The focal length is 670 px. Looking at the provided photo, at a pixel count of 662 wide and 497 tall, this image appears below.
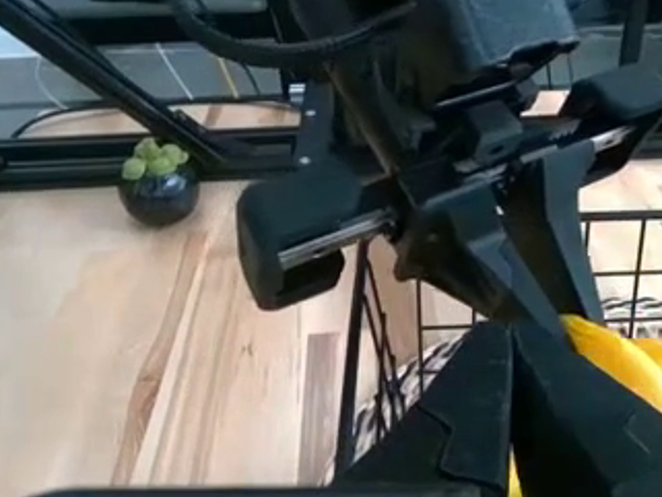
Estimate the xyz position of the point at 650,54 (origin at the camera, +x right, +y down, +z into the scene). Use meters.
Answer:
(1.479, -0.904, 2.892)

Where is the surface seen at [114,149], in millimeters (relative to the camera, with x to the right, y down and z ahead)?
(-200, -94, 677)

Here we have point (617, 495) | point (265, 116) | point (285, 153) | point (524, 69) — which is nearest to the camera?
point (617, 495)

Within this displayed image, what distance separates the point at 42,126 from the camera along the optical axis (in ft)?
2.47

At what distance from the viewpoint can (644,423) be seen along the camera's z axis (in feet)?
0.21

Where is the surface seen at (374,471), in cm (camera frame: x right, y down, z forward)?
(0.4, 2.0, 6.2)

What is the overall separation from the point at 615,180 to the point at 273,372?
14.27 inches

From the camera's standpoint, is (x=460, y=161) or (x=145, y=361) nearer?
(x=460, y=161)

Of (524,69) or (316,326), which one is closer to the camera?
(524,69)

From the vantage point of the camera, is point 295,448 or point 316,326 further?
point 316,326

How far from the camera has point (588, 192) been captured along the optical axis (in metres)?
0.57

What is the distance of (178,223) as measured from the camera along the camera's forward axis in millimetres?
587

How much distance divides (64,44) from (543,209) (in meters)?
0.47

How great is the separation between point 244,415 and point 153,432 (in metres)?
0.05

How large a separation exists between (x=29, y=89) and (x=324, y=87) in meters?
2.59

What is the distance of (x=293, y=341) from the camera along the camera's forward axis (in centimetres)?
45.5

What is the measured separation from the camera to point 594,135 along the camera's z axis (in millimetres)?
259

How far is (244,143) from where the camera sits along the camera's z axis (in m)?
0.66

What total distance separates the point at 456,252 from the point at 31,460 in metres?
0.28

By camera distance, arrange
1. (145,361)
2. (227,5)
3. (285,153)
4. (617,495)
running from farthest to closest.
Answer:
1. (227,5)
2. (285,153)
3. (145,361)
4. (617,495)

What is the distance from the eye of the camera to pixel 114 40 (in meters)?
0.94

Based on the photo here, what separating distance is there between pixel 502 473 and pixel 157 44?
1.02 meters

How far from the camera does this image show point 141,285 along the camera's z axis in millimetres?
521
